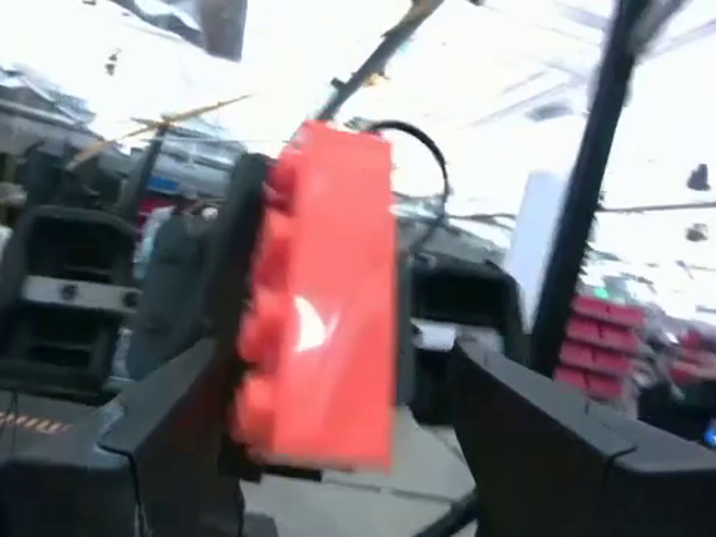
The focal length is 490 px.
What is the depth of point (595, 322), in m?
4.615
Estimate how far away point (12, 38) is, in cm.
431.1
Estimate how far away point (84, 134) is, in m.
4.556
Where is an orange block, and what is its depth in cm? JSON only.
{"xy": [316, 333], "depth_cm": 9.0}
